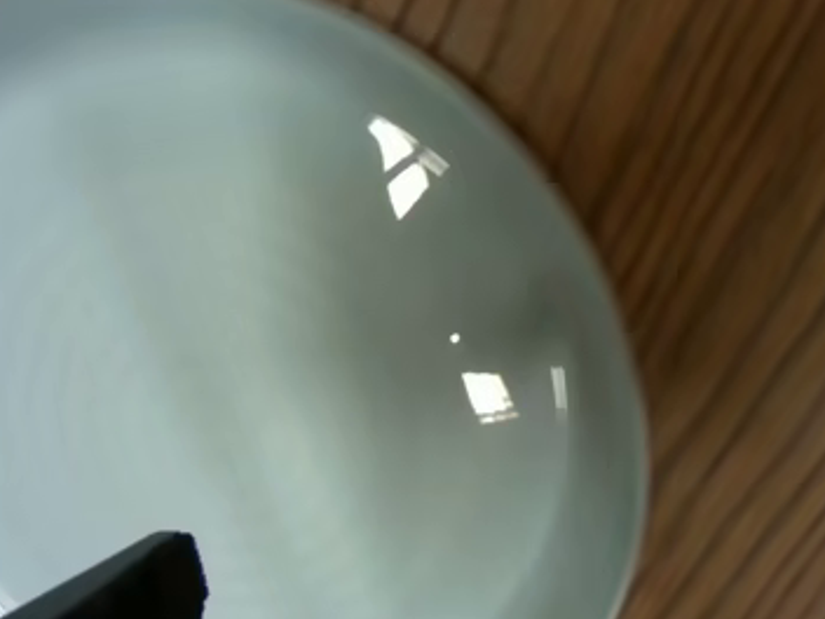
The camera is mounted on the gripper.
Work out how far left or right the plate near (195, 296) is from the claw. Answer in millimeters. 71 mm left
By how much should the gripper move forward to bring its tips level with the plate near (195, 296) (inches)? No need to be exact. 3 in
